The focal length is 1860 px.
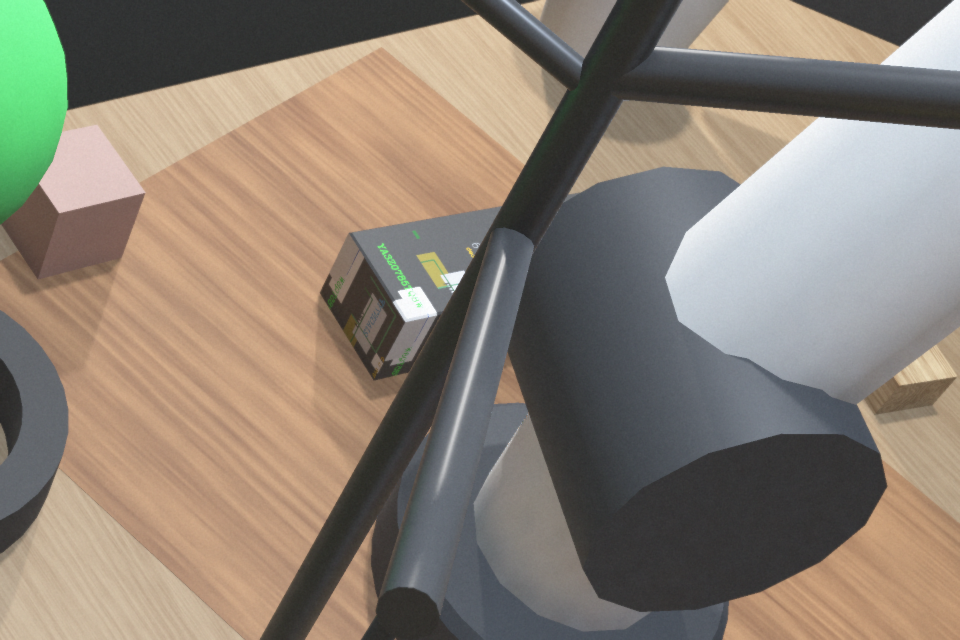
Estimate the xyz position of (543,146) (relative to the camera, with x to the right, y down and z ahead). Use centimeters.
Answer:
(1.1, -3.0, 32.4)

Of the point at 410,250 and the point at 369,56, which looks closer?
the point at 410,250

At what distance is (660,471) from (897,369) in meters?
0.080

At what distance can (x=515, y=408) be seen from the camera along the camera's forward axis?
681 mm

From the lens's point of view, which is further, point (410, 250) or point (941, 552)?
point (941, 552)

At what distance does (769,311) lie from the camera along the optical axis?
53.3 centimetres

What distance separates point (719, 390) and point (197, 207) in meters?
0.279

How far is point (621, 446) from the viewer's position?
1.765ft

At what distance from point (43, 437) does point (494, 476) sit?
0.150 metres

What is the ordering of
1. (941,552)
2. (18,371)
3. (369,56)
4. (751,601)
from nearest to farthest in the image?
1. (18,371)
2. (751,601)
3. (941,552)
4. (369,56)

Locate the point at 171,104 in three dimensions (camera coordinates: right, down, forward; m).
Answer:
(-0.128, -0.089, 0.771)

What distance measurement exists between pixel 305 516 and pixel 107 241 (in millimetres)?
129

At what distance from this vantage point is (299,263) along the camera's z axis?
2.422 ft

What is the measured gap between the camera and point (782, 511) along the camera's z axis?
1.842 ft

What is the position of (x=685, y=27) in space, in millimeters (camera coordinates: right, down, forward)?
(94, -134, 854)

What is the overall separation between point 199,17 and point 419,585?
87.7 centimetres

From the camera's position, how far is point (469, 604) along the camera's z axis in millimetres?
614

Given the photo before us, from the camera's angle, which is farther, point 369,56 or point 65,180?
point 369,56

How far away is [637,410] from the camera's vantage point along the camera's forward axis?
0.540 m

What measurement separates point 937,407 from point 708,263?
1.053ft

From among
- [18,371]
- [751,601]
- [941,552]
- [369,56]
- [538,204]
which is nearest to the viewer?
[538,204]

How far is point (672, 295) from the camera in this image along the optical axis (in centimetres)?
55.5

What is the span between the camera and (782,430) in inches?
20.70
